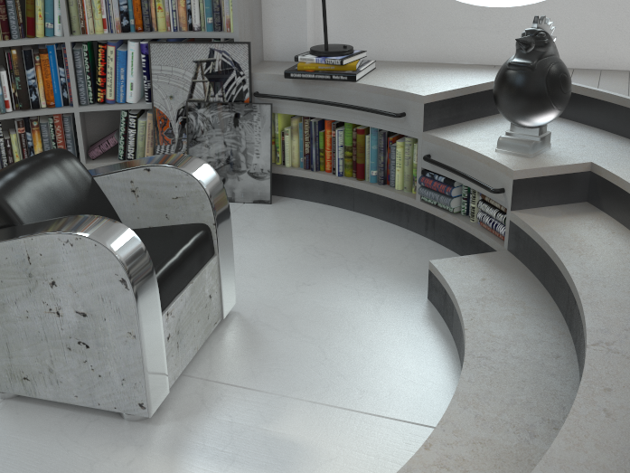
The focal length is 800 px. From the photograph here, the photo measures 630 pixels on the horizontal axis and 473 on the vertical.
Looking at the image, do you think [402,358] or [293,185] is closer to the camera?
[402,358]

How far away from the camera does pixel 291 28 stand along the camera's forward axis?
4.50 metres

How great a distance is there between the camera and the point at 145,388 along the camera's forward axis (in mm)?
2504

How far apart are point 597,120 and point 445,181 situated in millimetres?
757

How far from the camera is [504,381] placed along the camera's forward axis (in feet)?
8.15

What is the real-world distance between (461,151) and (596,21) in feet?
3.76

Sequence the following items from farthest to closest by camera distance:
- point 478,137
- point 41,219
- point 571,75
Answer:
1. point 571,75
2. point 478,137
3. point 41,219

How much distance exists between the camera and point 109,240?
7.77ft

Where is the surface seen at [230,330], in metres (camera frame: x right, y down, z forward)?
(-0.33, 0.37, 3.13)

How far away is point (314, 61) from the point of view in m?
4.11

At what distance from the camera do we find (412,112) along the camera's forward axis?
3807 millimetres

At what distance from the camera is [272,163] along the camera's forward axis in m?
4.53

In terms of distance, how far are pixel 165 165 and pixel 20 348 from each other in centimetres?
83

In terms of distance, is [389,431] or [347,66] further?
[347,66]

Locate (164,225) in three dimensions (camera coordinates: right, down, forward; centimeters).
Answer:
(-58, -4, 305)

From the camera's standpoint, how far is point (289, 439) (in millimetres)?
2505

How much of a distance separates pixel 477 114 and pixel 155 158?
1718mm

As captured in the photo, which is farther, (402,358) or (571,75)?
(571,75)

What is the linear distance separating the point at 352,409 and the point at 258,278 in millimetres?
1055

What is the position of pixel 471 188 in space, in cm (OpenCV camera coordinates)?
(70, -22, 367)

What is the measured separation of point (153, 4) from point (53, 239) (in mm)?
2347

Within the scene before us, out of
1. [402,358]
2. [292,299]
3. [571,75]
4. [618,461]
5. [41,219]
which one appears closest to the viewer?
[618,461]

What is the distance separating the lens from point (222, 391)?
275cm
